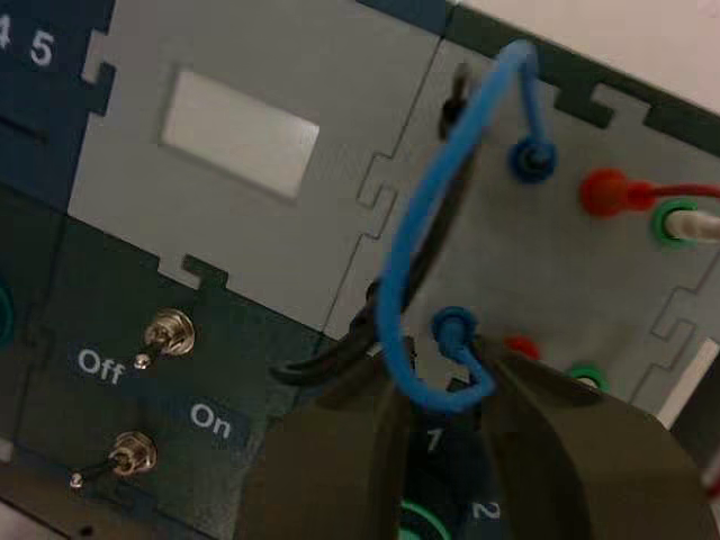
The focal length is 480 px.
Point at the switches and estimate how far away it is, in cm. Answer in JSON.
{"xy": [171, 334], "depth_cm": 16.3}
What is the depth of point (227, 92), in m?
0.150
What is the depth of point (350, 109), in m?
0.145
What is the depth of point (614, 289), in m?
0.146
